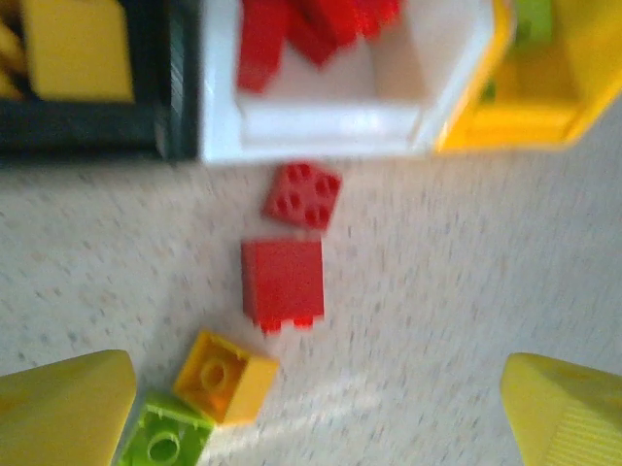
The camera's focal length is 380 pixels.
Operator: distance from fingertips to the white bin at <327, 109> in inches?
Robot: That's about 4.5 inches.
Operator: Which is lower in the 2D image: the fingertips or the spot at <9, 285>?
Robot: The fingertips are lower in the 2D image.
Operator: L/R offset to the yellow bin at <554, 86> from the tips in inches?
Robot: Approximately 6.2 inches right.
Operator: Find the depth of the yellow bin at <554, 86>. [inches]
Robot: About 9.9 inches from the camera.
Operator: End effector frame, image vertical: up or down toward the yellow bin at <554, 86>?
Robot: Direction: up.
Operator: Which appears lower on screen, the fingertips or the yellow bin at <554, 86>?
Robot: The fingertips are lower in the image.
